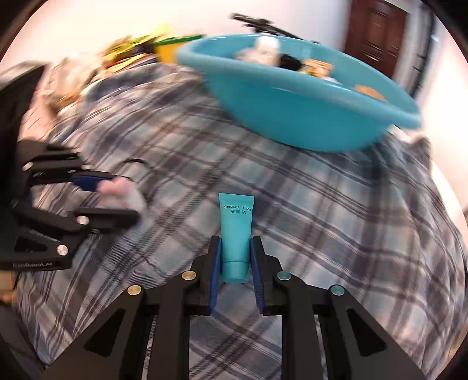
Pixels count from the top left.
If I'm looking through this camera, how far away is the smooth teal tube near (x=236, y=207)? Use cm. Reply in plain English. Somewhere near 13.1 centimeters.
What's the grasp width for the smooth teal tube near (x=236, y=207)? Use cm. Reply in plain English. 1.9 centimeters or so.
